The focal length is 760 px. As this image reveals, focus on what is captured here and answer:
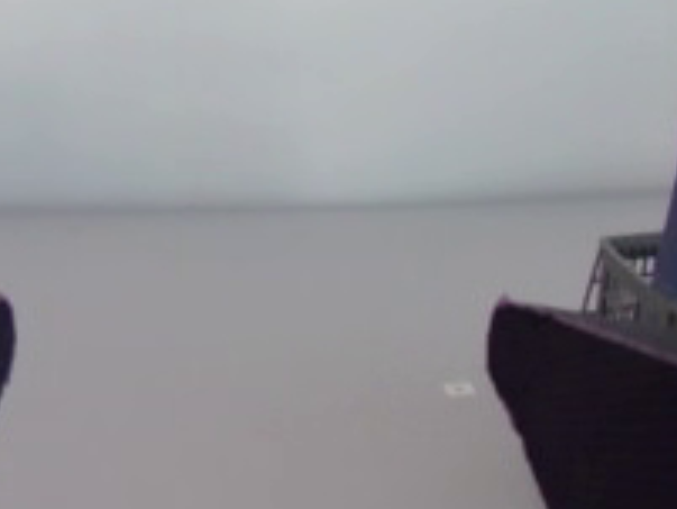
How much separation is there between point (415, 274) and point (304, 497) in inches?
11.96

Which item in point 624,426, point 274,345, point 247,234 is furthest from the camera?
point 247,234

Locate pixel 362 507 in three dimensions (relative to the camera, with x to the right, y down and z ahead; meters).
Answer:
(0.014, 0.126, 0.365)

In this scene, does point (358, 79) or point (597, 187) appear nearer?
point (358, 79)

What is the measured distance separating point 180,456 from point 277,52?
0.49m

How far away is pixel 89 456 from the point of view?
15.35 inches

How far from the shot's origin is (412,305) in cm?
58.8

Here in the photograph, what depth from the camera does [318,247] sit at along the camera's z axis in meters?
0.71

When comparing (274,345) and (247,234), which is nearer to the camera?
(274,345)

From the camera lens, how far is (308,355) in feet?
1.68

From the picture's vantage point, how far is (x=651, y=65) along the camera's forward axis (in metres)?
0.83

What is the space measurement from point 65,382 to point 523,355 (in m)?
0.40

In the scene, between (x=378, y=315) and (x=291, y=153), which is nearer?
(x=378, y=315)

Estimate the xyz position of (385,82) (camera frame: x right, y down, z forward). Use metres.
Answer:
(0.051, -0.180, 0.793)

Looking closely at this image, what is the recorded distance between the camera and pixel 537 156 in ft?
2.78

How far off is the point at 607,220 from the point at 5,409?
0.62 meters

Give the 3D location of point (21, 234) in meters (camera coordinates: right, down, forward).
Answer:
(-0.311, -0.014, 0.710)

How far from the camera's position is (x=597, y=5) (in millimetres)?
794

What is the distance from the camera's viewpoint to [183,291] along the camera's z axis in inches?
23.86

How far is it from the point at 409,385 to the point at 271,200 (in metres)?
0.39

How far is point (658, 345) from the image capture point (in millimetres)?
86

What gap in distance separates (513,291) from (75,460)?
368 mm

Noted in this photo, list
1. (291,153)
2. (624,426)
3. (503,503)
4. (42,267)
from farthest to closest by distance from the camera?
(291,153)
(42,267)
(503,503)
(624,426)
